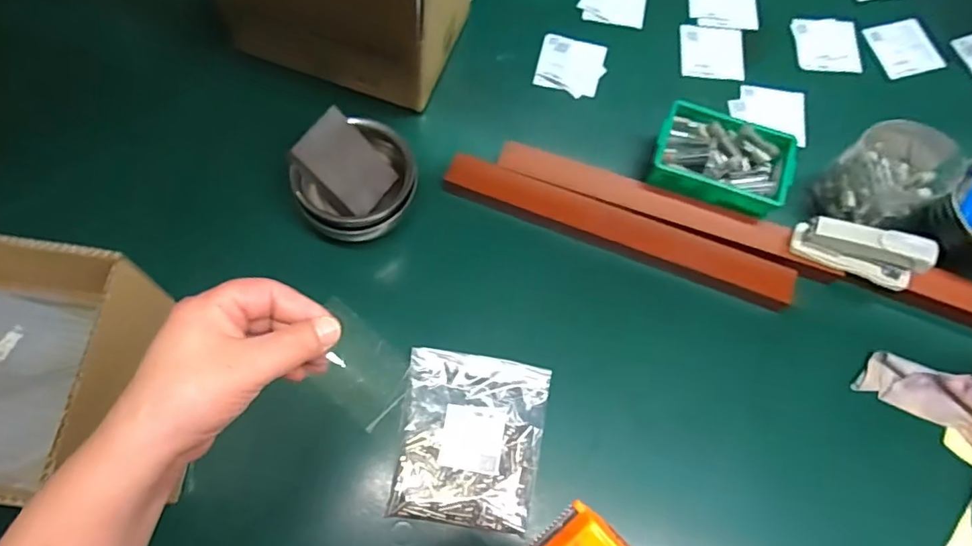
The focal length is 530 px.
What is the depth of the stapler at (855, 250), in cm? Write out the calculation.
Endpoints: (790, 237), (933, 267)
Physical span: about 15.4 cm
Span in pixels = sqrt((933 - 790)^2 + (267 - 237)^2) = 146 px
Depth = focal length * physical span / span in pixels = 530 * 15.4 / 146 = 55.9 cm
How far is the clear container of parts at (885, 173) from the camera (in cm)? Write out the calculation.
Endpoints: (839, 219), (936, 128)
Physical span: about 14.8 cm
Span in pixels = sqrt((936 - 839)^2 + (219 - 128)^2) = 133 px
Depth = focal length * physical span / span in pixels = 530 * 14.8 / 133 = 59.0 cm
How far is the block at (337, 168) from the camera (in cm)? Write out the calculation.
Endpoints: (307, 129), (379, 200)
Physical span: about 10.4 cm
Span in pixels = sqrt((379 - 307)^2 + (200 - 129)^2) = 101 px
Depth = focal length * physical span / span in pixels = 530 * 10.4 / 101 = 54.6 cm
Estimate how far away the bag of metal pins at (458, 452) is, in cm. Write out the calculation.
Endpoints: (482, 355), (456, 525)
Physical span: about 17.3 cm
Span in pixels = sqrt((482 - 456)^2 + (525 - 355)^2) = 172 px
Depth = focal length * physical span / span in pixels = 530 * 17.3 / 172 = 53.3 cm
